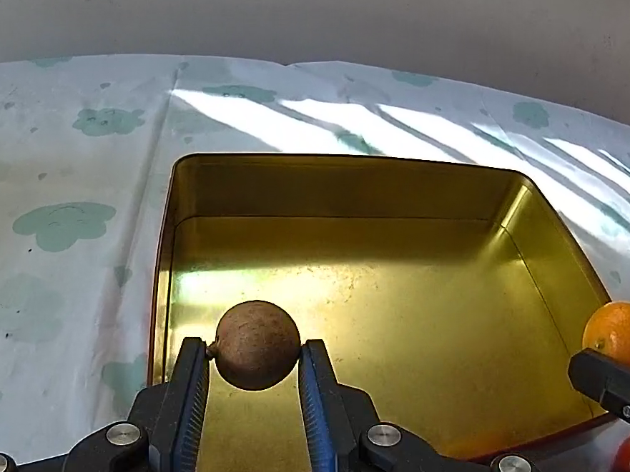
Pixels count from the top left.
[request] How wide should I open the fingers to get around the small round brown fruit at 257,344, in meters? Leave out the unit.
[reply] 0.023
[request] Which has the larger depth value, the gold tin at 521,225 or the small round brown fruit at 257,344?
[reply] gold tin
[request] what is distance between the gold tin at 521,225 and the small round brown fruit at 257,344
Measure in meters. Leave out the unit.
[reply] 0.246
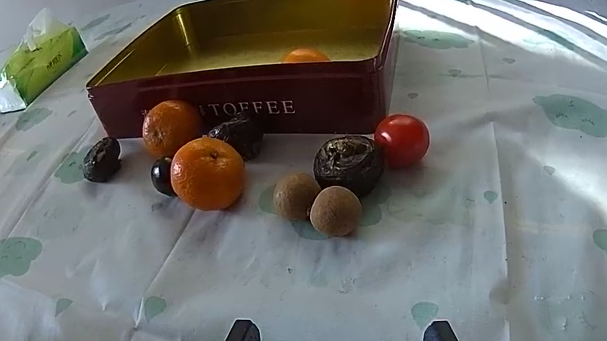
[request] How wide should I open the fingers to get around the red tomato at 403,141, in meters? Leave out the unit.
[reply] 0.028
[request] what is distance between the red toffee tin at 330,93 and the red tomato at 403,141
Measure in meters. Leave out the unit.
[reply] 0.056
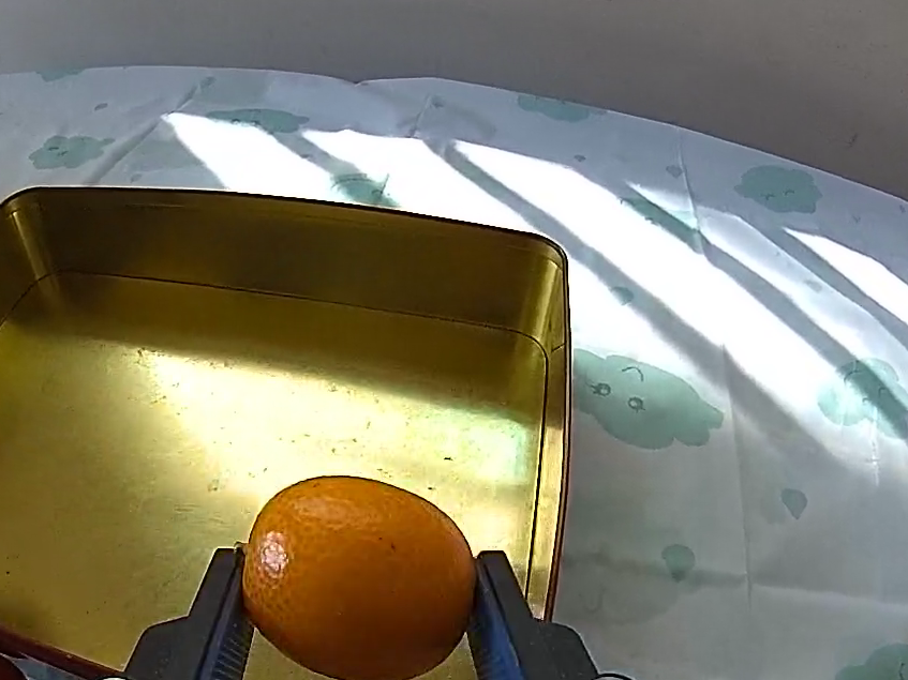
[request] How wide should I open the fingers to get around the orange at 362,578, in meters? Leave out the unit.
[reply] 0.038
